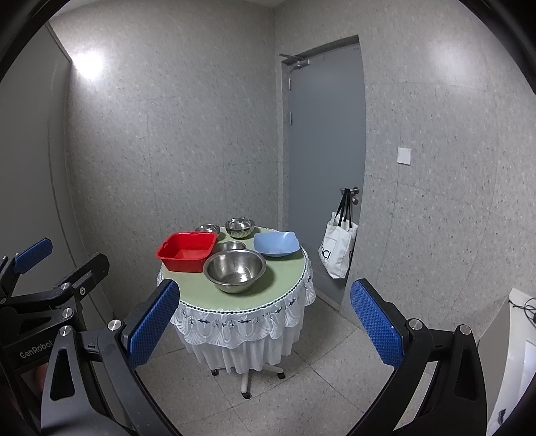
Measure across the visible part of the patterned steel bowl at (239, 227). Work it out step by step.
True size ≈ 13.9 cm
Opposite edges: (225, 228), (254, 228)
Size in pixels = 254 − 225 = 29 px
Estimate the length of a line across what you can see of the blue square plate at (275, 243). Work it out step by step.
True size ≈ 18.5 cm
Opposite edges: (253, 246), (299, 242)
Size in pixels = √((299 − 253)² + (246 − 242)²) = 46 px
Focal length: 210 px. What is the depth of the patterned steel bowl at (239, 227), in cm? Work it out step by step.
Depth = focal length × true size / size in pixels = 210 × 13.9 / 29 = 100.7 cm
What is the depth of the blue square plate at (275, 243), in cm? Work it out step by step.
Depth = focal length × true size / size in pixels = 210 × 18.5 / 46 = 84.5 cm
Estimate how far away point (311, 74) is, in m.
1.317
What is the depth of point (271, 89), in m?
1.614
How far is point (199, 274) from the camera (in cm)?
71.3
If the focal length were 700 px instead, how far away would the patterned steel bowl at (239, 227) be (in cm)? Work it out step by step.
Depth = focal length × true size / size in pixels = 700 × 13.9 / 29 = 335.5 cm
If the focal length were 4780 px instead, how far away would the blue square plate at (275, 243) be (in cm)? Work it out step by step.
Depth = focal length × true size / size in pixels = 4780 × 18.5 / 46 = 1922.4 cm
